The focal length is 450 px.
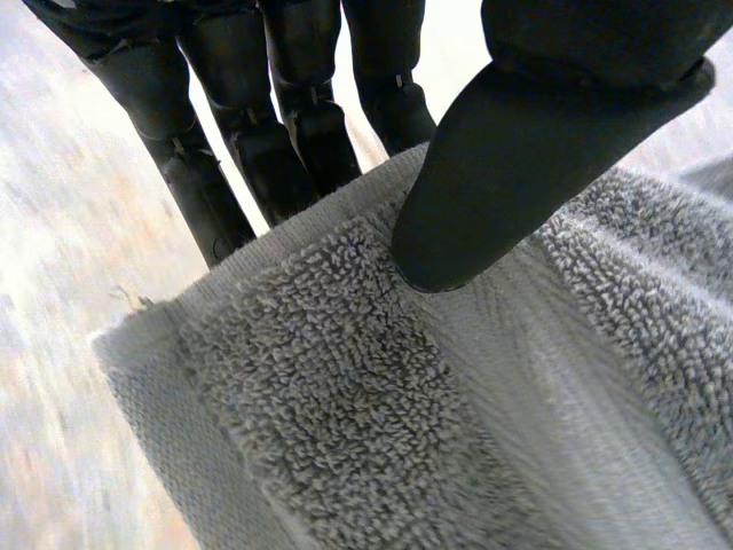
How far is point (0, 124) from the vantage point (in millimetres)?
542

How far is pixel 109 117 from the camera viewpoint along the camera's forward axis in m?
0.56

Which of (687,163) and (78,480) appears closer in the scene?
(78,480)

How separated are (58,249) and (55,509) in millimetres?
272

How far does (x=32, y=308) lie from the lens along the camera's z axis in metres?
0.49

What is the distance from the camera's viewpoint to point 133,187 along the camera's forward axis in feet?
1.77

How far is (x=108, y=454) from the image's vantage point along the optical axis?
448mm

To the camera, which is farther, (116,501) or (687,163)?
(687,163)

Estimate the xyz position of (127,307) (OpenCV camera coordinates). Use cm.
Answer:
(-26.8, 3.2, 49.9)

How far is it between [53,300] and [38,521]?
0.722 feet

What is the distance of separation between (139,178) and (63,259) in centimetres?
12.6

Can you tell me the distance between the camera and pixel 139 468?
0.45m

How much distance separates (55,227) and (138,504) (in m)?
0.32

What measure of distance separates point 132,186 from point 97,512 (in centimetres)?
35.6

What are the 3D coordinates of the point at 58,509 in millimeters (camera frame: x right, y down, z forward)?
(-300, 225, 434)

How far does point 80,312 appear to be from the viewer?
1.592ft

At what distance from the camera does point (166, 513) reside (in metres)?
0.44

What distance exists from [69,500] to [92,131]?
0.42 m

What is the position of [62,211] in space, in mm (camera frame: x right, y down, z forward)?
(-356, -79, 519)

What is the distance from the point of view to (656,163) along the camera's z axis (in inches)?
25.60
